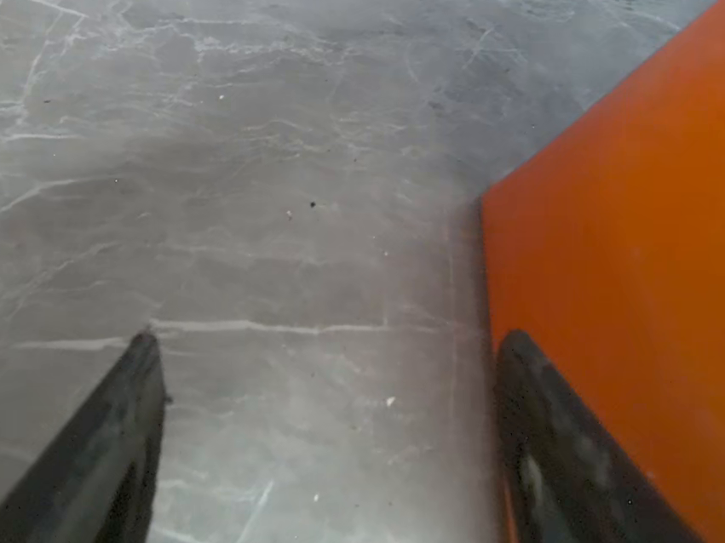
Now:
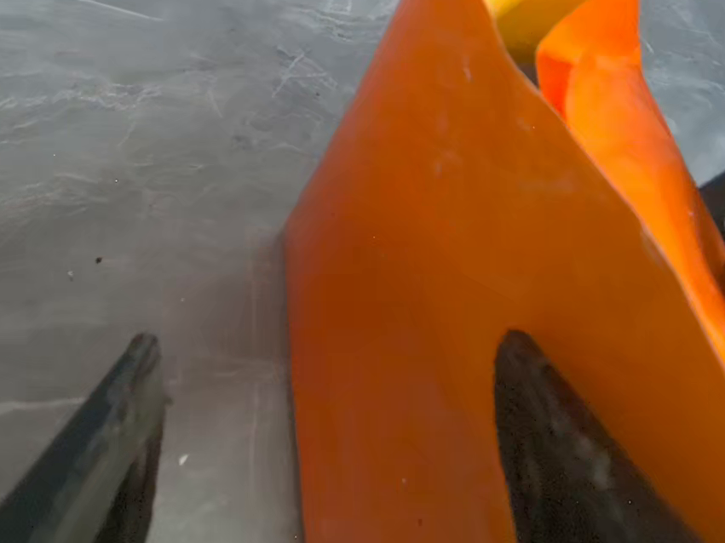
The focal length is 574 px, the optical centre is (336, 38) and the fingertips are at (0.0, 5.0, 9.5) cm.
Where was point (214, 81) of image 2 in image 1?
[409, 46]
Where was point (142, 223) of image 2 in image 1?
[349, 175]
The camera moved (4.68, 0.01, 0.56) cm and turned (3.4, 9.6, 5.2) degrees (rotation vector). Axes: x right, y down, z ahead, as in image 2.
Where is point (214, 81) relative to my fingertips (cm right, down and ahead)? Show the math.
Same point in image 1: (409, 46)
Lens distortion: small
Corrected for the turn = (409, 46) rotated by (-3.4, -9.6, -5.2) degrees = (315, 78)
Parallax in x = 315 - 214 = 101 px
Pixels from centre = 315 - 336 = -21 px
Depth = (focal length * move right - pixels from centre * move ahead) / parallax = (574 * 4.68 - (-21) * 0.56) / 101 = (2686.32 - (-11.76)) / 101 = 2698.08 / 101 = 26.7 cm
Right of the camera = (x - centre x) * depth / focal length = (214 - 336) * 26.7 / 574 = -5.7 cm
Down from the camera = (y - centre y) * depth / focal length = (81 - 38) * 26.7 / 574 = 2.0 cm
Offset = (right, down, depth) - fingertips = (-5.7, 2.0, 26.7) - (0.0, 5.0, 9.5) = (-5.7, -3.0, 17.2) cm
If I closed now, would that point be between the fingertips? no
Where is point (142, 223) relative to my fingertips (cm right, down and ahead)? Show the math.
Same point in image 1: (349, 175)
Lens distortion: small
Corrected for the turn = (349, 175) rotated by (-3.4, -9.6, -5.2) degrees = (266, 216)
Parallax in x = 266 - 142 = 124 px
Pixels from centre = 266 - 336 = -70 px
Depth = (focal length * move right - pixels from centre * move ahead) / parallax = (574 * 4.68 - (-70) * 0.56) / 124 = (2686.32 - (-39.2)) / 124 = 2725.52 / 124 = 22.0 cm
Right of the camera: about -7.4 cm
Down from the camera: about 6.6 cm
Offset = (right, down, depth) - fingertips = (-7.4, 6.6, 22.0) - (0.0, 5.0, 9.5) = (-7.4, 1.6, 12.5) cm
If I closed now, would that point be between the fingertips? no
